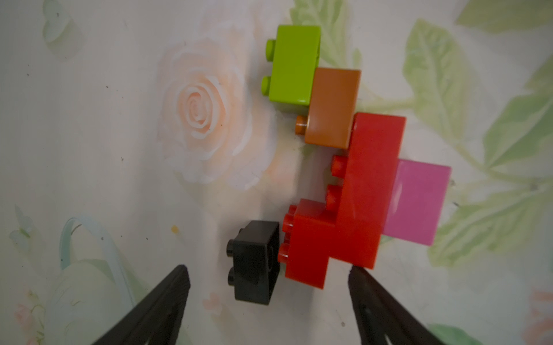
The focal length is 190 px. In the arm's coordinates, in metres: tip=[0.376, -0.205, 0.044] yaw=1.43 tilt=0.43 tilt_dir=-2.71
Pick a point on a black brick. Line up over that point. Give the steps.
Black brick: pixel (257, 262)
Spot straight below the gripper: (276, 262)
Gap right in the picture ~ -0.010 m
Gap up in the picture ~ 0.000 m
Picture right, in the arm's axes = (cos(yaw), sin(yaw)) = (cos(1.43), sin(1.43)) = (0.140, 0.990)
Picture up, in the arm's axes = (-sin(yaw), cos(yaw)) = (-0.990, 0.140)
Move = gap right * picture right + gap up * picture up = -0.010 * (0.140, 0.990) + 0.000 * (-0.990, 0.140) = (-0.001, -0.010) m
Goal = tip + move = (0.376, -0.205) + (-0.001, -0.010) = (0.375, -0.215) m
Length of the move = sqrt((-0.001)**2 + (-0.010)**2) = 0.010 m
Lined up before the move (within 0.02 m)? 0.010 < 0.02, so yes
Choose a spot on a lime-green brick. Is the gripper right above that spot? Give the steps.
Lime-green brick: pixel (294, 63)
Spot straight below the gripper: (276, 262)
Gap right in the picture ~ 0.010 m
Gap up in the picture ~ 0.096 m
Picture right, in the arm's axes = (cos(yaw), sin(yaw)) = (cos(1.43), sin(1.43)) = (0.140, 0.990)
Picture up, in the arm's axes = (-sin(yaw), cos(yaw)) = (-0.990, 0.140)
Move = gap right * picture right + gap up * picture up = 0.010 * (0.140, 0.990) + 0.096 * (-0.990, 0.140) = (-0.094, 0.023) m
Goal = tip + move = (0.376, -0.205) + (-0.094, 0.023) = (0.282, -0.182) m
Length of the move = sqrt((-0.094)**2 + 0.023**2) = 0.097 m
Lined up (within 0.02 m)? 0.097 >= 0.02, so no
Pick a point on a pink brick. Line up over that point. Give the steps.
Pink brick: pixel (419, 203)
Spot straight below the gripper: (276, 262)
Gap right in the picture ~ 0.066 m
Gap up in the picture ~ 0.036 m
Picture right, in the arm's axes = (cos(yaw), sin(yaw)) = (cos(1.43), sin(1.43)) = (0.140, 0.990)
Picture up, in the arm's axes = (-sin(yaw), cos(yaw)) = (-0.990, 0.140)
Move = gap right * picture right + gap up * picture up = 0.066 * (0.140, 0.990) + 0.036 * (-0.990, 0.140) = (-0.026, 0.070) m
Goal = tip + move = (0.376, -0.205) + (-0.026, 0.070) = (0.350, -0.135) m
Length of the move = sqrt((-0.026)**2 + 0.070**2) = 0.075 m
Lined up before the move (within 0.02 m)? 0.075 >= 0.02, so no
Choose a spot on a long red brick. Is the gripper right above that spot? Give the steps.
Long red brick: pixel (370, 184)
Spot straight below the gripper: (276, 262)
Gap right in the picture ~ 0.045 m
Gap up in the picture ~ 0.043 m
Picture right, in the arm's axes = (cos(yaw), sin(yaw)) = (cos(1.43), sin(1.43)) = (0.140, 0.990)
Picture up, in the arm's axes = (-sin(yaw), cos(yaw)) = (-0.990, 0.140)
Move = gap right * picture right + gap up * picture up = 0.045 * (0.140, 0.990) + 0.043 * (-0.990, 0.140) = (-0.036, 0.051) m
Goal = tip + move = (0.376, -0.205) + (-0.036, 0.051) = (0.340, -0.154) m
Length of the move = sqrt((-0.036)**2 + 0.051**2) = 0.062 m
Lined up (within 0.02 m)? 0.062 >= 0.02, so no
